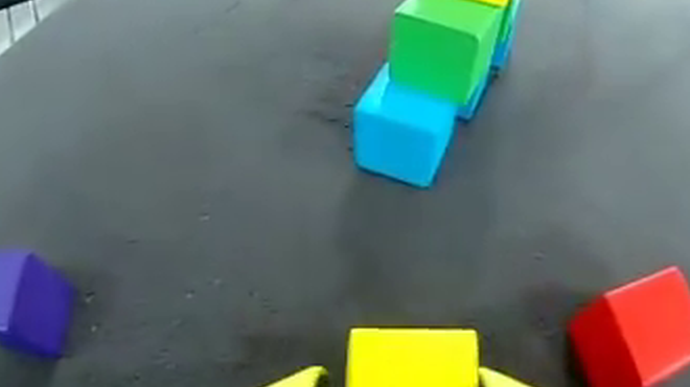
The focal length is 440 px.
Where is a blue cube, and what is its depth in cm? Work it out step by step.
Pixel: (404, 126)
Edges: (355, 106), (445, 151)
Size in pixels = √((445 − 355)² + (151 − 106)²) = 101 px
True size ≈ 3.5 cm
Distance = focal length × true size / size in pixels = 440 × 3.5 / 101 = 15.2 cm
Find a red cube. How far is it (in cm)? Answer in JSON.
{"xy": [640, 333], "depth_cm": 10.7}
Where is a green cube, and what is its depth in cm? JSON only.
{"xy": [446, 32], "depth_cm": 12.9}
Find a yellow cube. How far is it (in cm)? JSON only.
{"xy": [412, 381], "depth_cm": 9.8}
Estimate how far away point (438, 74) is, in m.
0.141
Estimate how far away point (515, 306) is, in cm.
14.3
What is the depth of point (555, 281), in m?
0.148
